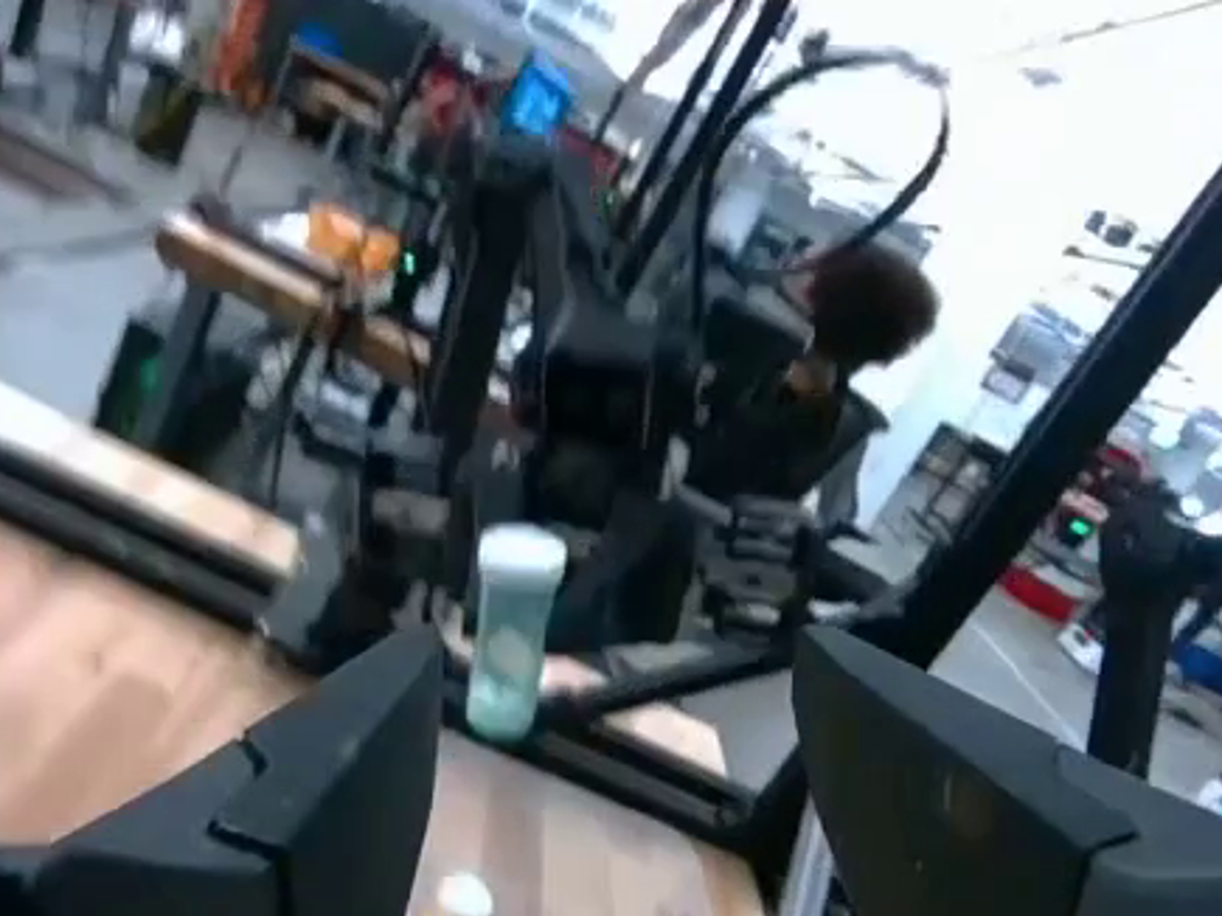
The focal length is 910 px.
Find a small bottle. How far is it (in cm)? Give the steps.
Position in the image: (523, 552)
Edges: (509, 741), (524, 525)
Apparent span = √((524 - 509)² + (741 - 525)²) = 217 px
Real span ≈ 7.2 cm
Depth = focal length × real span / apparent span = 910 × 7.2 / 217 = 30.2 cm
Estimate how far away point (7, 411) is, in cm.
72.2
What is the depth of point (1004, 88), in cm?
412.5
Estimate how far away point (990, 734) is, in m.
0.077
